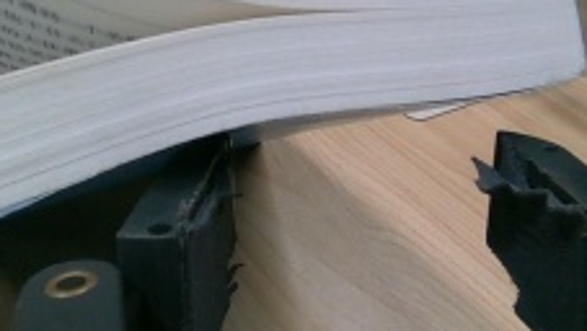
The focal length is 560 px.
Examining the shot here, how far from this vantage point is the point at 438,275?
25.5cm

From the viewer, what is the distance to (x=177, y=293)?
0.071m

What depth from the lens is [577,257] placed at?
0.246 ft

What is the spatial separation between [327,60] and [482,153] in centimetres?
23.6

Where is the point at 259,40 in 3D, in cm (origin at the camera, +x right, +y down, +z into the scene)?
(-0.6, -2.4, 10.6)

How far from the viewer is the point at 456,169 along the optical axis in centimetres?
31.2

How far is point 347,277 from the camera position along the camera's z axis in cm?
25.2

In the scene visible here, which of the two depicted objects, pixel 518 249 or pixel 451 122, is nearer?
pixel 518 249

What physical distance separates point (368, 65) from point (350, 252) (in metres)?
0.163

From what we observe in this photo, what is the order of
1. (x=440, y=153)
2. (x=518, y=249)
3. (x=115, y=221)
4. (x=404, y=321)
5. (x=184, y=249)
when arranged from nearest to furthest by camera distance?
1. (x=184, y=249)
2. (x=518, y=249)
3. (x=404, y=321)
4. (x=115, y=221)
5. (x=440, y=153)

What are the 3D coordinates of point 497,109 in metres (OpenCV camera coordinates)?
(0.133, -0.036, 0.359)

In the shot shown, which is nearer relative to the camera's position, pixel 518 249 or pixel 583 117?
pixel 518 249

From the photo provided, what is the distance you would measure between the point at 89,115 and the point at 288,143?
0.228 meters

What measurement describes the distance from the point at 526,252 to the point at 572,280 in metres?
0.013

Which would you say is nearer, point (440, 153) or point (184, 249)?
point (184, 249)

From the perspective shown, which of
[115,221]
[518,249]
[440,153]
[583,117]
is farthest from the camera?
[583,117]

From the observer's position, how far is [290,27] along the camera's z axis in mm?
108

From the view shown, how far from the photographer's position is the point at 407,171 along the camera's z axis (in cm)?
30.8

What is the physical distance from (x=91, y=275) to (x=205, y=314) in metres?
0.017

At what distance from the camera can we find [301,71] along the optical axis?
10.8cm

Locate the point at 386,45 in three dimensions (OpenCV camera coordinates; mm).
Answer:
(19, -25, 114)

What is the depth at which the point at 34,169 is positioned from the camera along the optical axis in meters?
0.094

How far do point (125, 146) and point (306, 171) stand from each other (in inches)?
8.27
